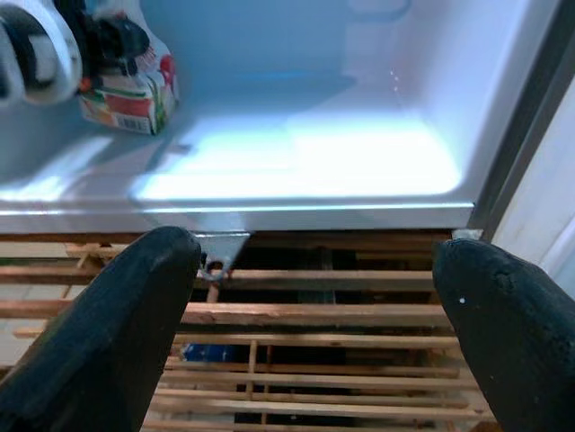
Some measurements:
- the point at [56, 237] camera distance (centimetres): 27.2
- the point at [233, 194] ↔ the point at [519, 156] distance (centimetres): 17.4
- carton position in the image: [130, 94]
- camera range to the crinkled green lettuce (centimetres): No crinkled green lettuce in this image.
